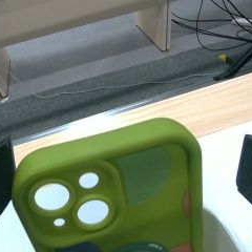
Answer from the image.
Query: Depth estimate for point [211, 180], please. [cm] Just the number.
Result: 23.0
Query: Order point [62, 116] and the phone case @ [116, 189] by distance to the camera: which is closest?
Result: phone case @ [116, 189]
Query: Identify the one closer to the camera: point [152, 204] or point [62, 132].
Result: point [152, 204]
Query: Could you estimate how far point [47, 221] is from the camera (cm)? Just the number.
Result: 8.6
